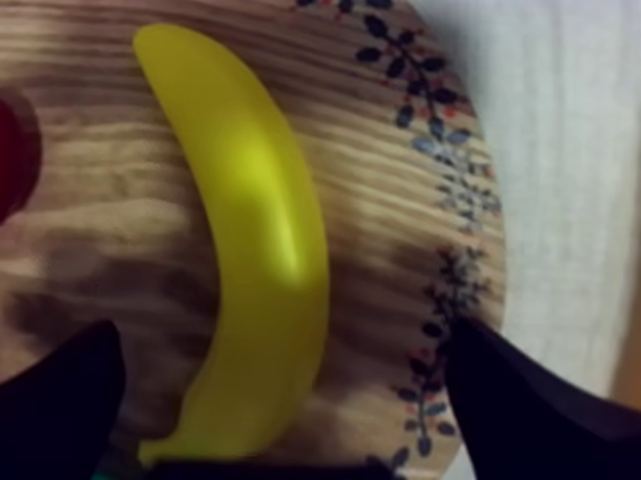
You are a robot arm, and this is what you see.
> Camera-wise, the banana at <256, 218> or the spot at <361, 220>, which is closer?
the banana at <256, 218>
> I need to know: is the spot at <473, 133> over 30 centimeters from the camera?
no
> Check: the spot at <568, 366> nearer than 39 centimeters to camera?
yes
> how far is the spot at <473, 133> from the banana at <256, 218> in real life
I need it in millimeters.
76 millimeters
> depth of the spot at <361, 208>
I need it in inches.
6.4 inches
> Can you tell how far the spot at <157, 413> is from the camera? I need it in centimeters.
17.2 centimeters
